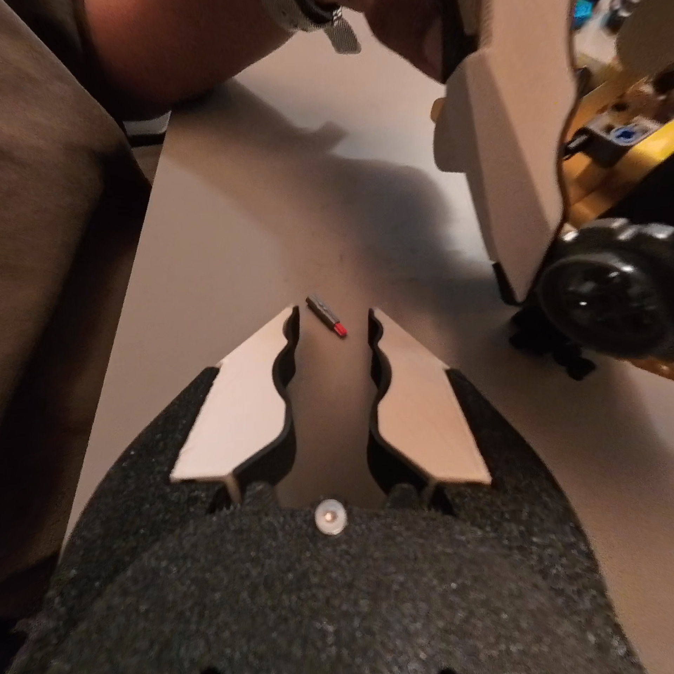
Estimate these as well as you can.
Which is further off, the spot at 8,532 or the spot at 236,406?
the spot at 8,532
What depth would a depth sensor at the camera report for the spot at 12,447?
approximately 0.161 metres
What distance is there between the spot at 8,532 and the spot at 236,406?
approximately 0.200 metres
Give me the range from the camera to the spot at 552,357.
approximately 0.149 metres
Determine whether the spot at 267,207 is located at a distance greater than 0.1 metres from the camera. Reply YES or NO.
YES
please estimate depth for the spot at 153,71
approximately 0.218 metres
